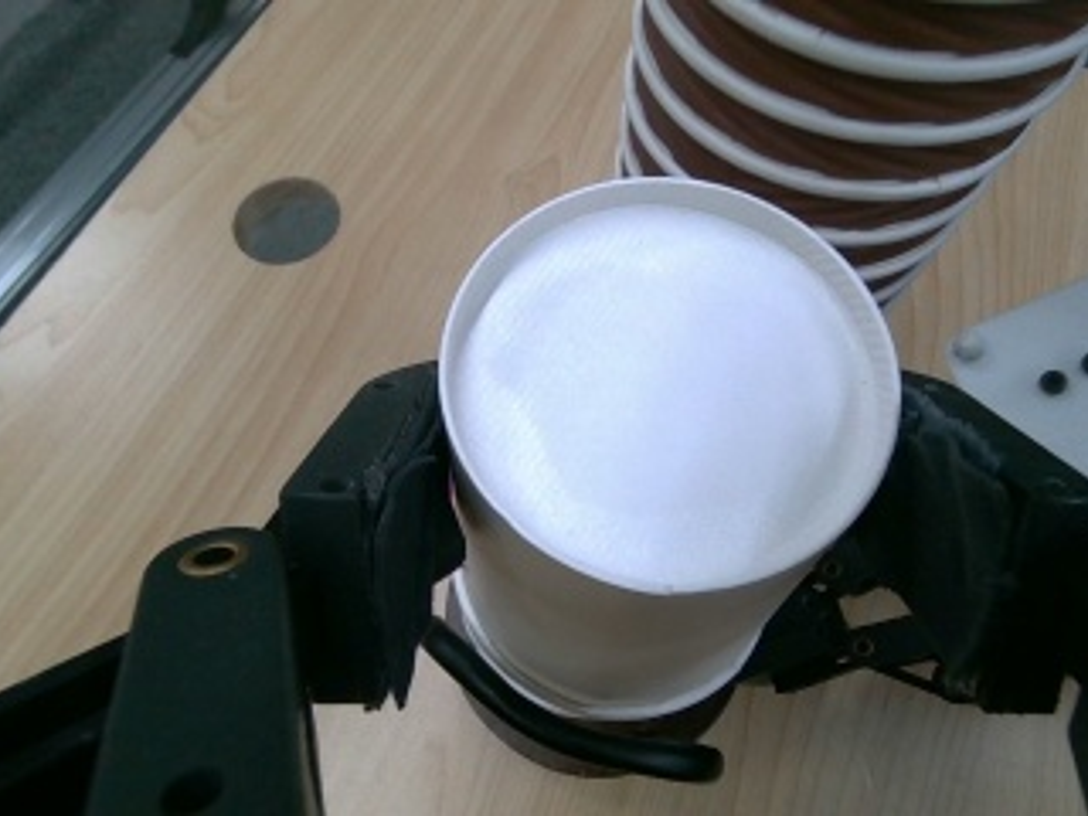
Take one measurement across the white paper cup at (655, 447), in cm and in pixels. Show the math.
Actual size ≈ 5.2 cm
Edges: (458, 461), (893, 432)
Size in pixels = sqrt((893 - 458)^2 + (461 - 432)^2) = 436 px
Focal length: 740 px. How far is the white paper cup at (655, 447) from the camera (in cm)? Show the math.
Depth = focal length * actual size / size in pixels = 740 * 5.2 / 436 = 8.8 cm
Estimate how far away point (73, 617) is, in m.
0.270
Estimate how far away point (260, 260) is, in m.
0.336
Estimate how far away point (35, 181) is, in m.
1.149
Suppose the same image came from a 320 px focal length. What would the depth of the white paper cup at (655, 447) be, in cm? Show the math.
Depth = focal length * actual size / size in pixels = 320 * 5.2 / 436 = 3.8 cm
